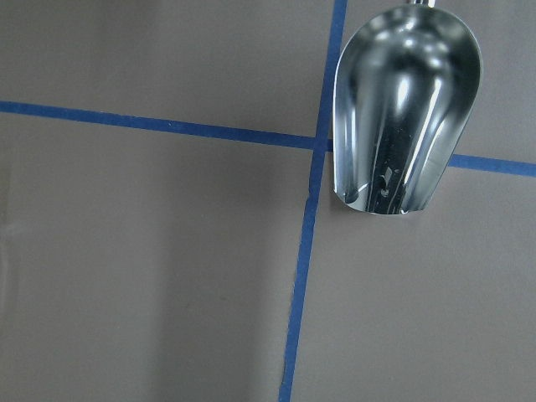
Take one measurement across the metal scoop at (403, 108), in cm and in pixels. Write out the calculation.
Actual size ≈ 9.3 cm
Opposite edges: (335, 85), (462, 128)
Size in pixels = √((462 − 335)² + (128 − 85)²) = 134 px
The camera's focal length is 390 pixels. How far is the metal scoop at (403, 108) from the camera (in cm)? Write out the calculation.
Distance = focal length × actual size ÷ size in pixels = 390 × 9.3 ÷ 134 = 27.1 cm
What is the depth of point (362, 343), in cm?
31.8
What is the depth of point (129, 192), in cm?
33.4
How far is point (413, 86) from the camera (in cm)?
27.2
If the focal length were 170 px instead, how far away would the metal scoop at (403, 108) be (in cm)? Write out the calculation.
Distance = focal length × actual size ÷ size in pixels = 170 × 9.3 ÷ 134 = 11.8 cm
